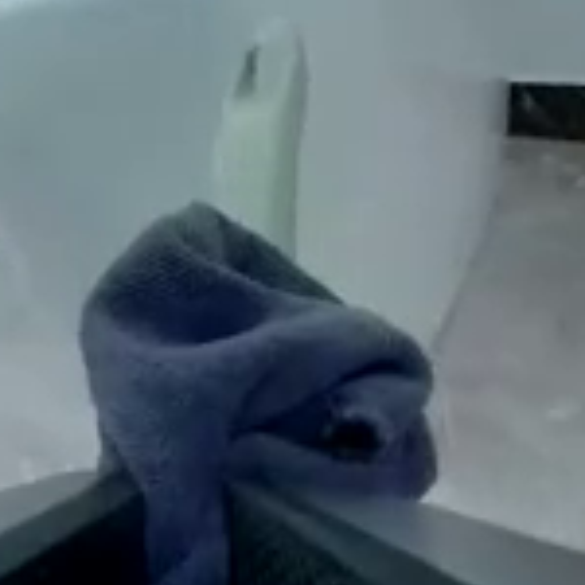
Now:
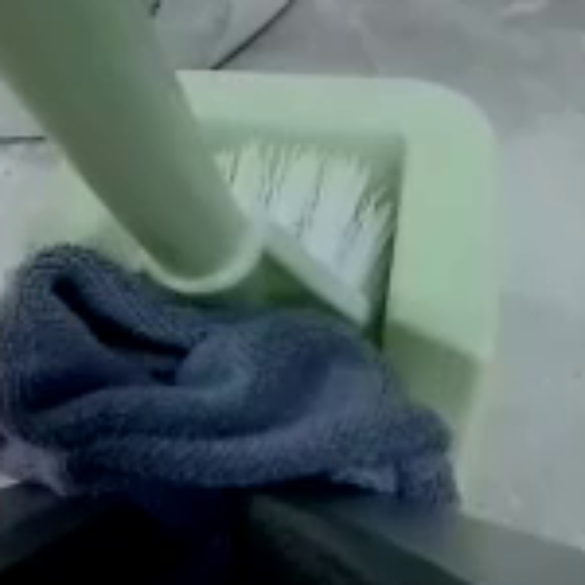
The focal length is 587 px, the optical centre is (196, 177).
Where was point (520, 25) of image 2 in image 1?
[553, 429]
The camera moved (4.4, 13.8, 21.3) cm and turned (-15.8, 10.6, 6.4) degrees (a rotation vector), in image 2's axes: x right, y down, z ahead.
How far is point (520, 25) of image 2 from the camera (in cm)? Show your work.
Same point in image 1: (553, 429)
Lens distortion: too large to triangulate
Depth ≈ 30.3 cm
